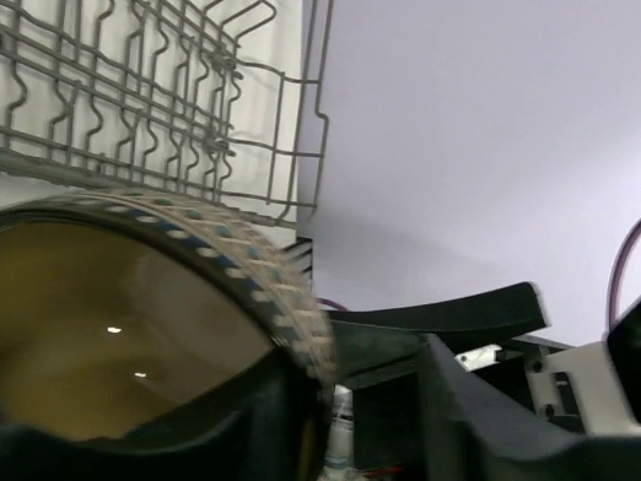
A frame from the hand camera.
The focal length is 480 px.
Would you need to slide right to line up with the grey dish rack at 173,88? Answer: No.
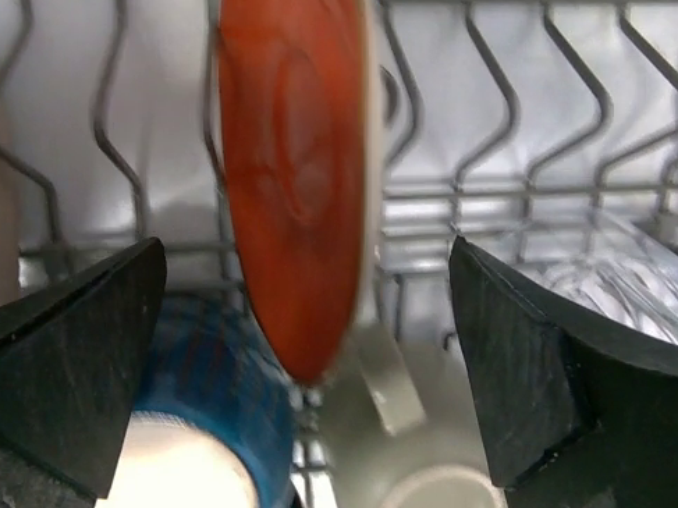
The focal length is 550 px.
Would you need to slide right to line up with the rack at 475,195? Answer: Yes.
